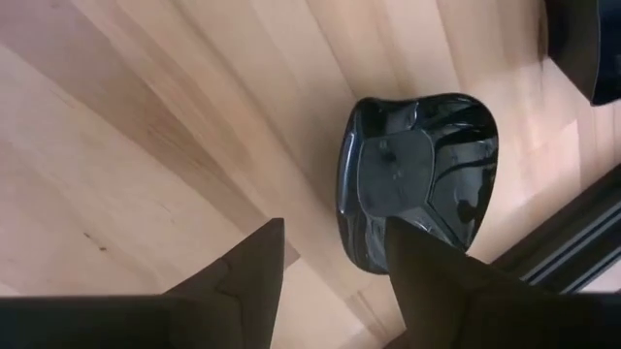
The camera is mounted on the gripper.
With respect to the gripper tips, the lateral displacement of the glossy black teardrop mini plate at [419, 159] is 38 millimeters to the right.
